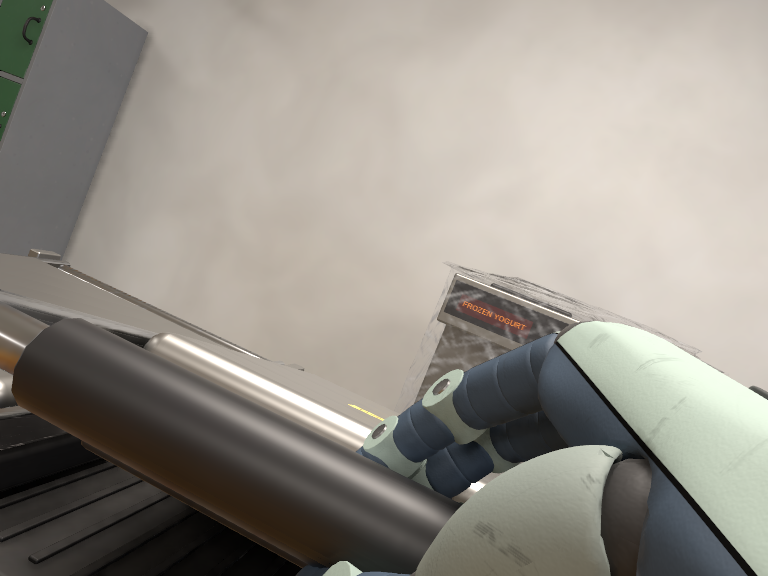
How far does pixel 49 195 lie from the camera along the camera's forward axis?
251.8 cm

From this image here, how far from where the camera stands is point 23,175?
7.806 feet

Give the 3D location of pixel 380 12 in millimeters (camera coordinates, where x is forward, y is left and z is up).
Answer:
(2313, 14, 1082)

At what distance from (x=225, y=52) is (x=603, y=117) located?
157.6 cm

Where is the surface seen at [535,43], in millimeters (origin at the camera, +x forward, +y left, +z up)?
(2113, -544, 877)

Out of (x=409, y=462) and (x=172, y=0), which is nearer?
(x=409, y=462)

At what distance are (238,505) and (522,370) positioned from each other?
0.228 feet

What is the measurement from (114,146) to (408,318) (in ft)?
5.216

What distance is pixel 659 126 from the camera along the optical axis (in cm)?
196.0

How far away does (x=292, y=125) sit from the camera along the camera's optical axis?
2.391 m

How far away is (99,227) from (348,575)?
285.8 centimetres

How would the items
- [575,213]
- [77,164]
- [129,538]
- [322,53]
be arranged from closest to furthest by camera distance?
[129,538]
[575,213]
[322,53]
[77,164]

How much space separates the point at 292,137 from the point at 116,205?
894mm

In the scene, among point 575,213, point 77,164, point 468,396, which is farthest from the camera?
point 77,164

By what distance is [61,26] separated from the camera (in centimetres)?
229.0

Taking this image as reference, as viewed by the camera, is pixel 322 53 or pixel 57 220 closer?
pixel 322 53

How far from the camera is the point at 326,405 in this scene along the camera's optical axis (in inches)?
9.03

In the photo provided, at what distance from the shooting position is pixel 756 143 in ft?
6.125

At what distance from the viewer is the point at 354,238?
2264mm

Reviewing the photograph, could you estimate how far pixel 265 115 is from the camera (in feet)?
7.987

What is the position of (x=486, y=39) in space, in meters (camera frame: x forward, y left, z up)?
(2.171, -0.378, 0.916)

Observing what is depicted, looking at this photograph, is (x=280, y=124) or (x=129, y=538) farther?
(x=280, y=124)

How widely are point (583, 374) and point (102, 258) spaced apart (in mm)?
2846
